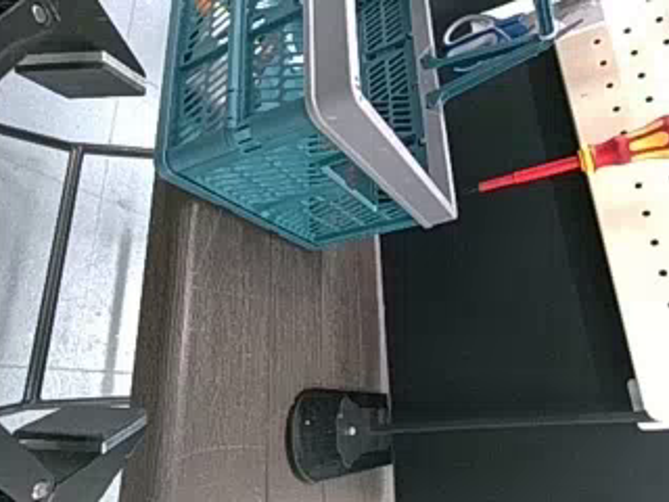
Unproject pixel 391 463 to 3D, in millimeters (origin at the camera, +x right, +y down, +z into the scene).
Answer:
(65, 238, 505)

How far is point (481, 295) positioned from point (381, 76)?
261 millimetres

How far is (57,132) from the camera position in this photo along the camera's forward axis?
107.1cm

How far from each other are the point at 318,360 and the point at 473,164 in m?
0.30

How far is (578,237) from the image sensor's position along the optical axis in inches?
17.86

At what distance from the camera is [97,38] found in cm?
11.8

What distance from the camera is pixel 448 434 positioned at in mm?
481

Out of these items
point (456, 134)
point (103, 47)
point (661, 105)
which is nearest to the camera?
point (103, 47)

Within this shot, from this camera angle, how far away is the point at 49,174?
1.03m

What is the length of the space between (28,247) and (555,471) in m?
1.02

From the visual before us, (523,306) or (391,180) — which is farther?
(523,306)

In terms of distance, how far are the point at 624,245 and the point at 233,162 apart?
14.06 inches

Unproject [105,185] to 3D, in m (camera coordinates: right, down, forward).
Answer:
(-0.553, -0.160, 1.129)

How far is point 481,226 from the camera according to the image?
0.52 metres

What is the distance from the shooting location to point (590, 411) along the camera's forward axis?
0.40 metres

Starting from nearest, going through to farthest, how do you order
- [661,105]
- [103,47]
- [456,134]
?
[103,47] < [661,105] < [456,134]

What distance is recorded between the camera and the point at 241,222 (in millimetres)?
383

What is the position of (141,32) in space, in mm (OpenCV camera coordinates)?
(-541, -615, 1298)

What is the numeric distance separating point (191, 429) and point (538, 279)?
14.21 inches

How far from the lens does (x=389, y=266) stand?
22.65 inches

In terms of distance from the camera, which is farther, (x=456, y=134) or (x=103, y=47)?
(x=456, y=134)

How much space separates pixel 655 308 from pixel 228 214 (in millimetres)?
376

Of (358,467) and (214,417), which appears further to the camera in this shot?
(358,467)
